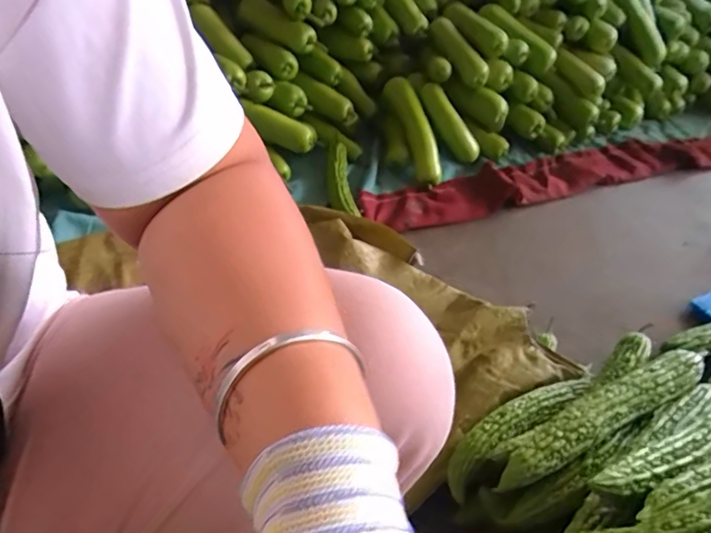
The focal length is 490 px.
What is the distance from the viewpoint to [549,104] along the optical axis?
46.46 inches

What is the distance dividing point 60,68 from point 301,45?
97.6 centimetres

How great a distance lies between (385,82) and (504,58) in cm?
28.5

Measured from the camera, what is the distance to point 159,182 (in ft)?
0.764

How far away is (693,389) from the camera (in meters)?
0.585

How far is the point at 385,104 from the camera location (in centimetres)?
110.8

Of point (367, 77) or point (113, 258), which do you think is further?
point (367, 77)

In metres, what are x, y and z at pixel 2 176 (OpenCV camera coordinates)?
(-0.152, -0.039, 0.212)

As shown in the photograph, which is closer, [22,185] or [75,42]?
[75,42]

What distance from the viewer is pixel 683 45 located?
132.5 cm

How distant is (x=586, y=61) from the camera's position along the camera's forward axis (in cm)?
127.7

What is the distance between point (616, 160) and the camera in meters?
1.187

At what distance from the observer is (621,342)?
2.205 ft

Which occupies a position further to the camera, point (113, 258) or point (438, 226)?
point (438, 226)

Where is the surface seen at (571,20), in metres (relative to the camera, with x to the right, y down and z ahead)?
(0.533, -0.609, 1.213)

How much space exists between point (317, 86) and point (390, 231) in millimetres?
426

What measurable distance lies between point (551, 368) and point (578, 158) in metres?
0.723

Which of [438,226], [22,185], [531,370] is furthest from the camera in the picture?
[438,226]

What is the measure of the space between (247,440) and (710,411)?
559 millimetres

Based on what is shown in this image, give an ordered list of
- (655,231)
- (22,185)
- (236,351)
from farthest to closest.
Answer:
(655,231), (22,185), (236,351)

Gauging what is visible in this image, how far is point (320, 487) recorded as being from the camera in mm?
142

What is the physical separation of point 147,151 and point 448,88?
105.8 cm

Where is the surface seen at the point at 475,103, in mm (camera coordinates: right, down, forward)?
(268, -366, 1100)
